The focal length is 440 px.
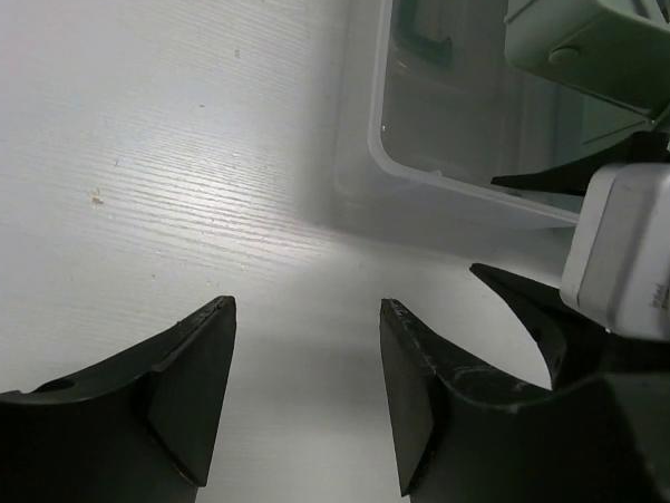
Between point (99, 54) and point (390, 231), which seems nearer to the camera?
point (99, 54)

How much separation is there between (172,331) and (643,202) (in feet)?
0.377

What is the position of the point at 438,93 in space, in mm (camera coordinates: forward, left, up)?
(401, -94, 143)

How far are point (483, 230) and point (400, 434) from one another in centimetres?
32.7

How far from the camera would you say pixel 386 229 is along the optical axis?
0.369 meters

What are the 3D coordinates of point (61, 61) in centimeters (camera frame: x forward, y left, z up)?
(29.1, 18.6, 12.9)

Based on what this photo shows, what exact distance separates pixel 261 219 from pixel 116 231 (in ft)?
0.333

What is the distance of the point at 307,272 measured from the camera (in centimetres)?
34.1

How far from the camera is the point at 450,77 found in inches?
16.01

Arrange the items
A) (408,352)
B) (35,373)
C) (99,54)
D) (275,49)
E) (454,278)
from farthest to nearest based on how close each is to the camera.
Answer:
(454,278)
(275,49)
(99,54)
(35,373)
(408,352)

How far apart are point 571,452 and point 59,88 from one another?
1.143ft

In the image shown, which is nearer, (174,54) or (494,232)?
(174,54)

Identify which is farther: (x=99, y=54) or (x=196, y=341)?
(x=99, y=54)

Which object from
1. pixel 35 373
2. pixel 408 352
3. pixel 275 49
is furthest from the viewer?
pixel 275 49

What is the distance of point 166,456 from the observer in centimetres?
8.4

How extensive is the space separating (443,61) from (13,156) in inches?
13.84

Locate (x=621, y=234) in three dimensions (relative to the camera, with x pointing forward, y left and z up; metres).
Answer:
(0.107, -0.069, 0.004)

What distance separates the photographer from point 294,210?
13.45 inches

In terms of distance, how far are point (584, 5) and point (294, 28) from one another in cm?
25.5

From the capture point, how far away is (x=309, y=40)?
35.9cm

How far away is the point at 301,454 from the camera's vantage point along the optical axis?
1.071 feet

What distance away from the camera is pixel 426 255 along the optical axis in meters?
0.381

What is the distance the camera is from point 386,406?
1.166ft
